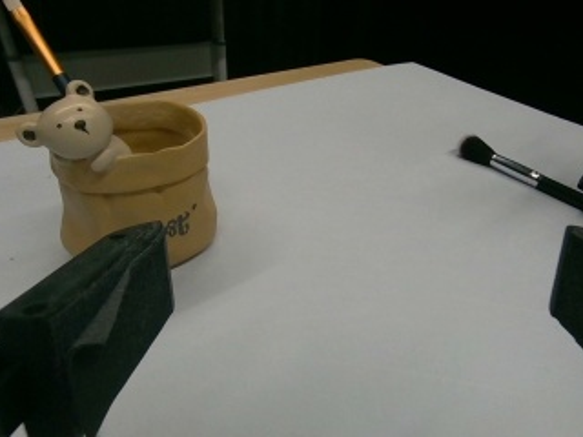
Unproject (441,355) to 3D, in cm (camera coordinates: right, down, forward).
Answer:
(7.8, 7.1, 19.8)

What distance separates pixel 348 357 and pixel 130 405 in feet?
0.328

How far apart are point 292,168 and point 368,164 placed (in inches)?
2.78

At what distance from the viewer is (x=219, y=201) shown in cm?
29.6

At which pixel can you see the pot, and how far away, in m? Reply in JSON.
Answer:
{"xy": [139, 186], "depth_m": 0.196}

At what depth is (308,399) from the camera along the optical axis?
178 mm

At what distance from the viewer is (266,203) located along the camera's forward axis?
29.7 centimetres

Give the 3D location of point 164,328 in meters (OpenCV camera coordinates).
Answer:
(-0.063, 0.056, 0.205)

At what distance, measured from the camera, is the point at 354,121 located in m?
0.426

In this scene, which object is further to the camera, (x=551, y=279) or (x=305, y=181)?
(x=305, y=181)

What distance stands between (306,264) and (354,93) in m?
0.318

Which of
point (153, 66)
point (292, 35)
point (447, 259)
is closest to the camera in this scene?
point (447, 259)

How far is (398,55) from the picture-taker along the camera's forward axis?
1.438 metres

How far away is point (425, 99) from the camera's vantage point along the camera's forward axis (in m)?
0.498

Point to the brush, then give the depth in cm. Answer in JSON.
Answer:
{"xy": [536, 181], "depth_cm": 33.2}

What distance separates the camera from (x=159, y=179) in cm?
20.0

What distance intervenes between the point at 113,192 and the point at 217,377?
10.0cm

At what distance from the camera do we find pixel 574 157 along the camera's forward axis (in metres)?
0.392

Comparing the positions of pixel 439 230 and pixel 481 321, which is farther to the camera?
pixel 439 230
